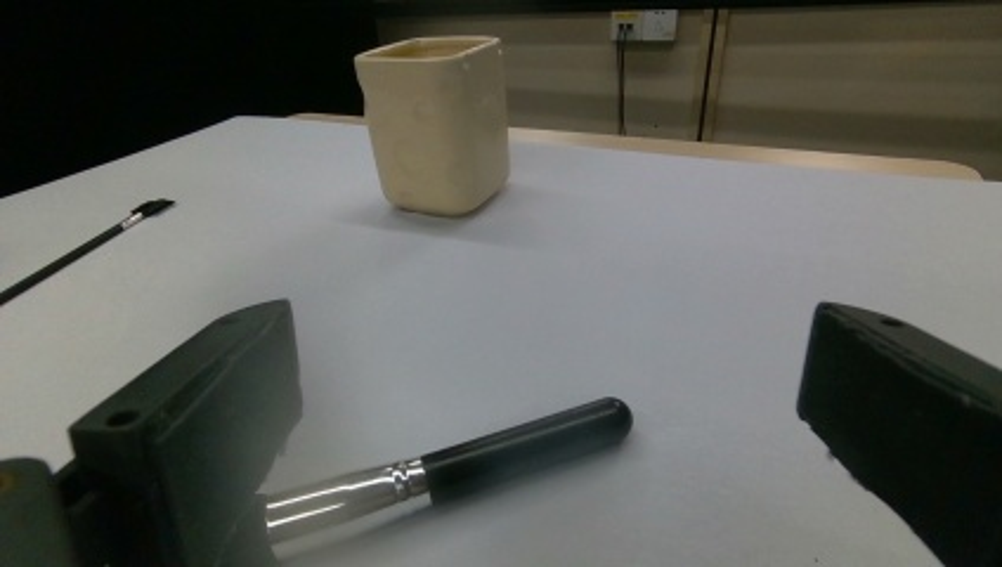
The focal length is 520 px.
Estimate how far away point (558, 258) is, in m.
0.315
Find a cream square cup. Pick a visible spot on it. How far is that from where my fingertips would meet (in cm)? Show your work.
Where the fingertips would meet: pixel (541, 312), depth ≈ 11.2 cm
Cream square cup: pixel (428, 76), depth ≈ 31.2 cm
Forward = object depth - fingertip depth = 31.2 - 11.2 = 20.0 cm
Right of the fingertips ≈ -5.2 cm
Down from the fingertips ≈ -13.2 cm
Total distance = sqrt(forward^2 + right^2 + down^2) = sqrt(20.0^2 + (-5.2)^2 + (-13.2)^2) = 24.5 cm
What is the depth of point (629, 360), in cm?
23.5
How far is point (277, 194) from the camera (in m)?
0.437
